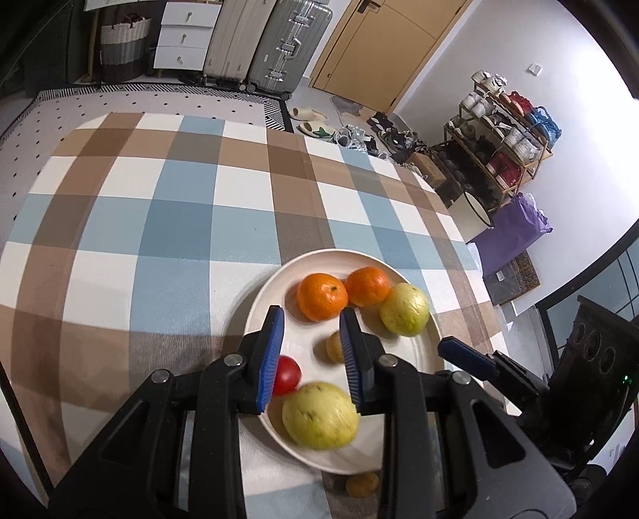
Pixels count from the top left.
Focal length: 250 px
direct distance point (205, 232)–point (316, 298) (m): 0.114
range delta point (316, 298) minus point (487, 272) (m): -1.012
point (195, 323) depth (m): 0.161
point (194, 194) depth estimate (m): 0.222
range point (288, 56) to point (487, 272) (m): 1.767
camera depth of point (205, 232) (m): 0.206
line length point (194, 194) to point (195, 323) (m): 0.130
